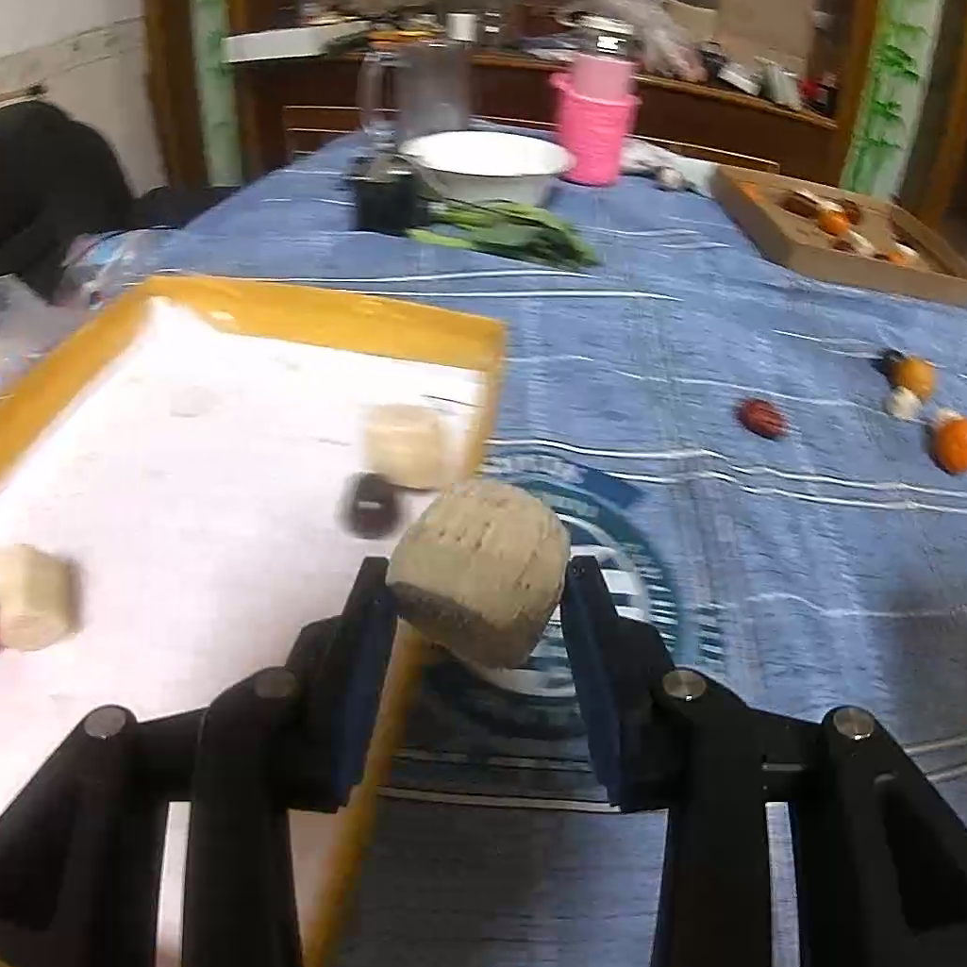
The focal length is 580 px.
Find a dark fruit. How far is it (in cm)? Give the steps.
Pixel: (375, 499)
Edges: (373, 473), (373, 538)
Size in the image = 538 - 473 = 65 px
True size: about 2.7 cm
Depth = focal length * true size / size in the image = 580 * 2.7 / 65 = 24.1 cm
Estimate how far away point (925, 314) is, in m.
0.396
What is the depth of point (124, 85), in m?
1.135
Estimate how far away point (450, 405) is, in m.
0.304
